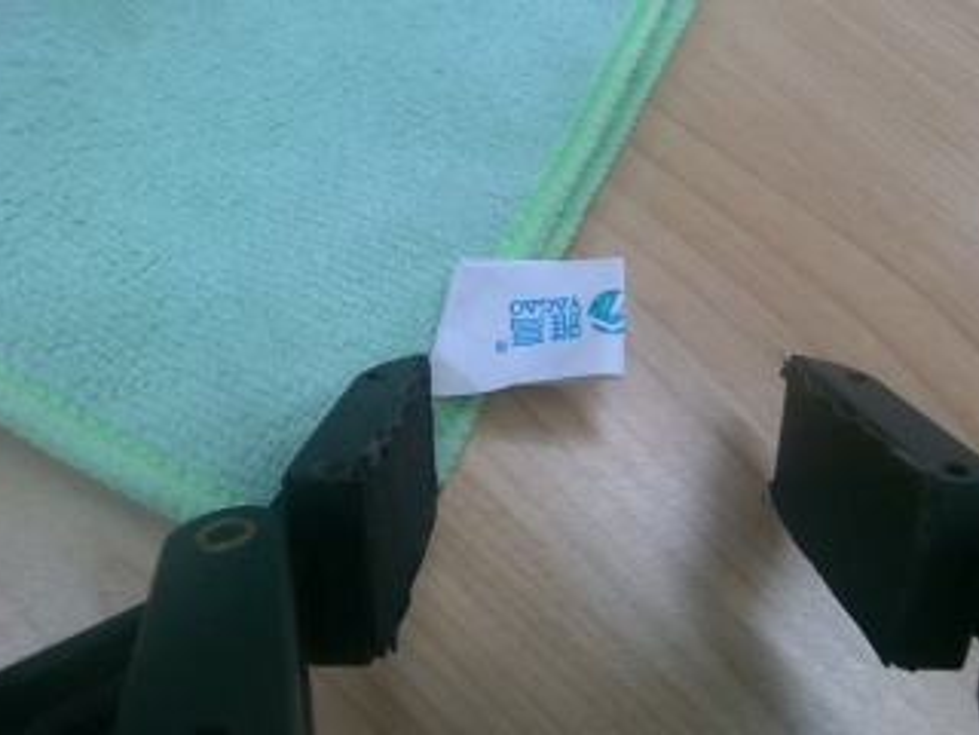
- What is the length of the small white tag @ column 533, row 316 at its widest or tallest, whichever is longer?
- 27 millimeters
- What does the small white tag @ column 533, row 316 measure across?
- 17 millimeters
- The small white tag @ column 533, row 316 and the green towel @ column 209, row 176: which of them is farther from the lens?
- the green towel
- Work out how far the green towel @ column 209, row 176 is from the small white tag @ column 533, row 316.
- 77 millimeters
